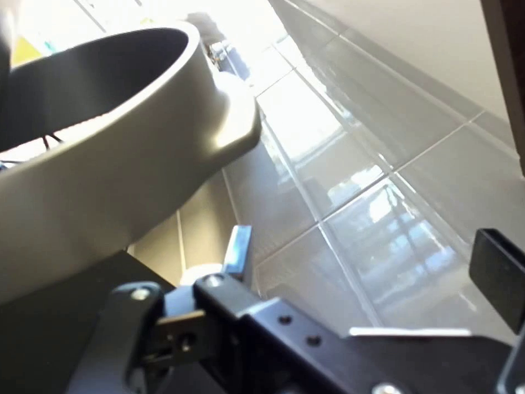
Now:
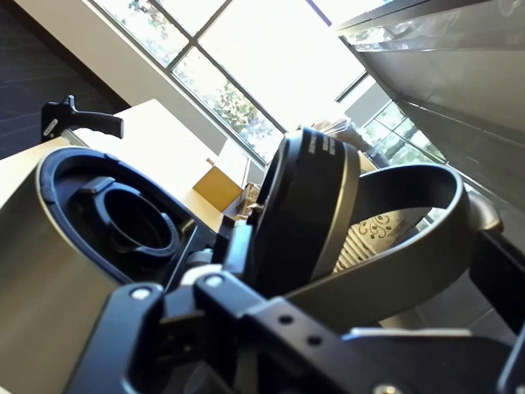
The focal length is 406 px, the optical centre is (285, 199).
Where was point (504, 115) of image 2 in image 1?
[361, 19]
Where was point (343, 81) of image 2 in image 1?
out of view
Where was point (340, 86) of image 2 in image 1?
out of view
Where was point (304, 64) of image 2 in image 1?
out of view
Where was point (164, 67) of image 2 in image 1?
out of view
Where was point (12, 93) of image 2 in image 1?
out of view
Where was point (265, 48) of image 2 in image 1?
out of view
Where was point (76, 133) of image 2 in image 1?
out of view
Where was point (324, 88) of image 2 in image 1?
out of view
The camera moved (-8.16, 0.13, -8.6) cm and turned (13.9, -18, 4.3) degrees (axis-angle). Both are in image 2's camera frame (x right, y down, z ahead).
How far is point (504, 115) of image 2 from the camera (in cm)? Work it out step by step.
In image 1: (361, 19)
Lens distortion: small
Corrected for the turn = (361, 19) rotated by (-13.9, 18, -4.3) degrees = (483, 105)
Disparity in x = 483 - 504 = -21 px
Pixels from centre = 483 - 285 = 198 px
Depth = (focal length · move right - pixels from centre · move ahead) / disparity = (406 · (-8.16) - 198 · (-8.6)) / (-21) = (-3312.96 - (-1702.8)) / (-21) = -1610.16 / (-21) = 76.7 cm
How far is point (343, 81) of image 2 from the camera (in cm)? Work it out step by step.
In image 1: out of view, so can't triangulate
Estimated depth ≈ 409.8 cm
